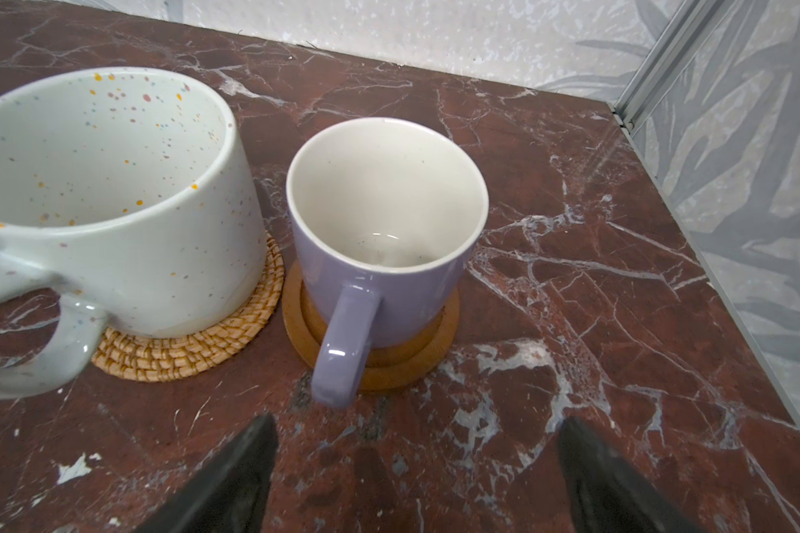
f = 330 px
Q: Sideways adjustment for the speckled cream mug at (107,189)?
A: 156 millimeters to the left.
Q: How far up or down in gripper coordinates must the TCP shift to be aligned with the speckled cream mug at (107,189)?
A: Shift 33 millimeters up.
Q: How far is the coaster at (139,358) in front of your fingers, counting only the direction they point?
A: About 67 millimeters, forward only.
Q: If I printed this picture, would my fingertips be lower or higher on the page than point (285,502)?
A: In the picture, the fingertips appear higher than point (285,502).
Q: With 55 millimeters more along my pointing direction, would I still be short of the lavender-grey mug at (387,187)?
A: yes
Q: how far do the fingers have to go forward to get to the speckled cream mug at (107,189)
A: That'd be 104 millimeters.
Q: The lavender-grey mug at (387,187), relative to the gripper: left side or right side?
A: Hmm, left.
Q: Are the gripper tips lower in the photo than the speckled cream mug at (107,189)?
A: Yes.
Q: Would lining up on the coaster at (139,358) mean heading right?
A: no
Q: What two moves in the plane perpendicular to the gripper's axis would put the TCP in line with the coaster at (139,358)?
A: Shift 139 millimeters to the left and 39 millimeters down.
